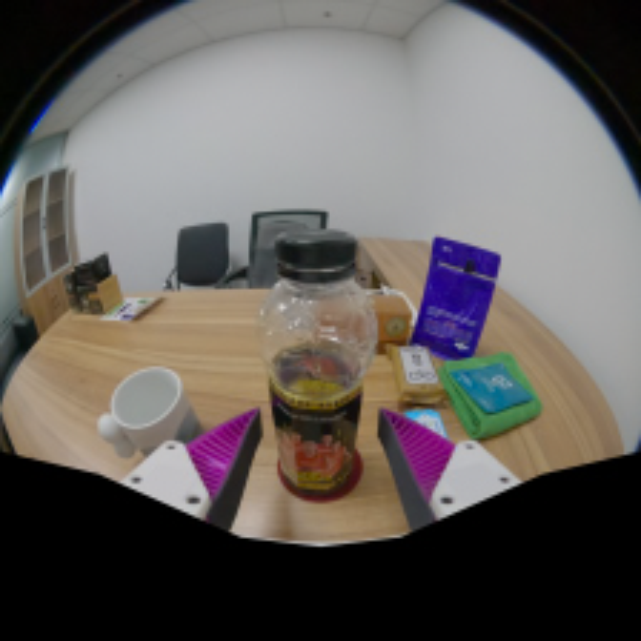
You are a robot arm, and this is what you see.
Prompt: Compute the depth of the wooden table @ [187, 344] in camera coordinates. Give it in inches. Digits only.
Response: 16.9

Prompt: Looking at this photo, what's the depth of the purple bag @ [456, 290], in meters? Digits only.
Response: 0.366

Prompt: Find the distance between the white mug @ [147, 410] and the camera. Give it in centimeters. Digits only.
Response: 22.4

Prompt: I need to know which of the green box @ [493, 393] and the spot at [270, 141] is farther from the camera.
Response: spot at [270, 141]

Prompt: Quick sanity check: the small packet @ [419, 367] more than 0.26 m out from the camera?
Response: yes

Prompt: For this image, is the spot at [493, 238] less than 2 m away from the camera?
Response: yes

